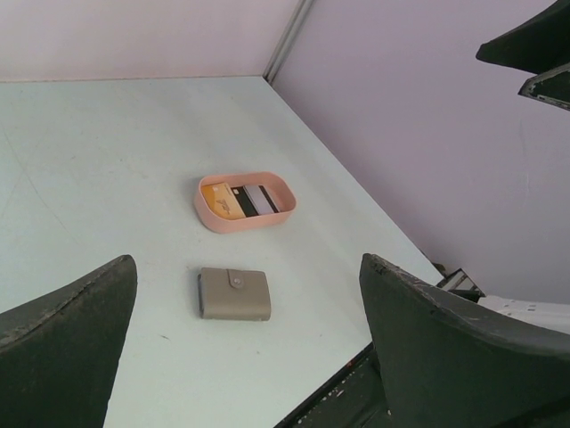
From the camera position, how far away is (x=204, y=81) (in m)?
0.92

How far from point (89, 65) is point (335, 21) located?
0.59 metres

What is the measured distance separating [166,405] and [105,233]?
25.4 centimetres

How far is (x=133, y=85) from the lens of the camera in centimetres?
78.3

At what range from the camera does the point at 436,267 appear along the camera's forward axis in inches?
36.40

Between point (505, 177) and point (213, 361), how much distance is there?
674 millimetres

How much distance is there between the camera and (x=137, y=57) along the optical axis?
0.79 meters

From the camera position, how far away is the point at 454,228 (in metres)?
0.90

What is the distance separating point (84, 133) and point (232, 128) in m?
0.32

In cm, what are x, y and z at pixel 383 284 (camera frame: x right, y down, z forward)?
(3.1, 2.2, 12.4)

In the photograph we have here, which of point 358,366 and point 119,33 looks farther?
point 119,33

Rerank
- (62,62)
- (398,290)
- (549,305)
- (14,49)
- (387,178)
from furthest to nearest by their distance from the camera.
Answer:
(387,178) > (62,62) > (14,49) > (549,305) > (398,290)

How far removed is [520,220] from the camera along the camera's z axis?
2.655 ft

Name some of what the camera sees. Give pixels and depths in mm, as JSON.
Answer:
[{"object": "tray", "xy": [226, 224], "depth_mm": 622}]

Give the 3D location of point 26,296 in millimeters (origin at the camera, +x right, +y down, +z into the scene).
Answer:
(-316, 101, 438)

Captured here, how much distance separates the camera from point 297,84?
42.47 inches

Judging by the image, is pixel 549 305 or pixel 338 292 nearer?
pixel 549 305

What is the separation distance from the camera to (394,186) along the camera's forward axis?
38.22 inches
